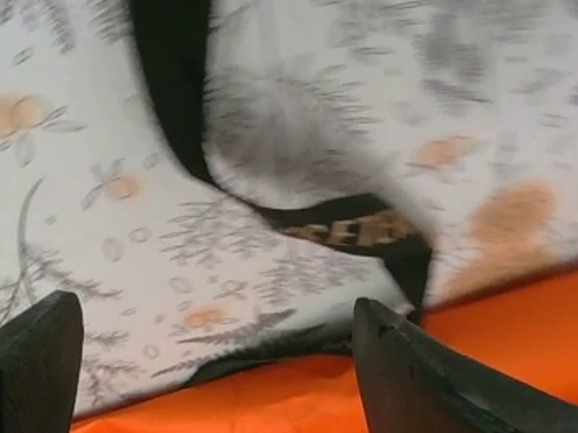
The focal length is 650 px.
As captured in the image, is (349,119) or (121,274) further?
(121,274)

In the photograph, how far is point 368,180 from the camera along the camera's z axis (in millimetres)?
213

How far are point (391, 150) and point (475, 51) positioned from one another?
1.50 inches

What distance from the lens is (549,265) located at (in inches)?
10.82

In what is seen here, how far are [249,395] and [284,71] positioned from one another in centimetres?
15.5

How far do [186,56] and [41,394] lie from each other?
9.3 cm

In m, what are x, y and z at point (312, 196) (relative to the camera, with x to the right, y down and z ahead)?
(0.007, -0.006, 0.214)

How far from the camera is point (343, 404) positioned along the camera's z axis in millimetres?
271

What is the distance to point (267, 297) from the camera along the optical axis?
25.0 centimetres

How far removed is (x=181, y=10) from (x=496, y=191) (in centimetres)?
13.0

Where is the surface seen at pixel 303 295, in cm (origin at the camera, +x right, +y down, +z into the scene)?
(0.5, 3.1, 25.4)

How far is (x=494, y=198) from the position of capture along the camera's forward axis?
234mm

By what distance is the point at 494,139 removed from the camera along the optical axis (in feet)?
0.70

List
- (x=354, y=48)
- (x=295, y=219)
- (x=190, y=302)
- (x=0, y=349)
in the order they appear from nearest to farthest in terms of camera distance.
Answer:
1. (x=0, y=349)
2. (x=354, y=48)
3. (x=295, y=219)
4. (x=190, y=302)

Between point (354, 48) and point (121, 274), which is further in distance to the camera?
point (121, 274)

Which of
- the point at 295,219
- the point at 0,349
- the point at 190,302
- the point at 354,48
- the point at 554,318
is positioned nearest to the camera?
the point at 0,349

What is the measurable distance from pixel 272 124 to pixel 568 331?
0.497 feet

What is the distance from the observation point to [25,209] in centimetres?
19.0

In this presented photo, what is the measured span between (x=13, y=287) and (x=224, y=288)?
2.98 inches

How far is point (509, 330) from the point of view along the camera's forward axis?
265 mm

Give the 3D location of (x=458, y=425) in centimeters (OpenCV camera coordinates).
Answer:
(2.1, 2.6, 8.4)

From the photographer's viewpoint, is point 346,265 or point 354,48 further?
point 346,265

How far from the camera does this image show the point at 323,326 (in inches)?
10.78
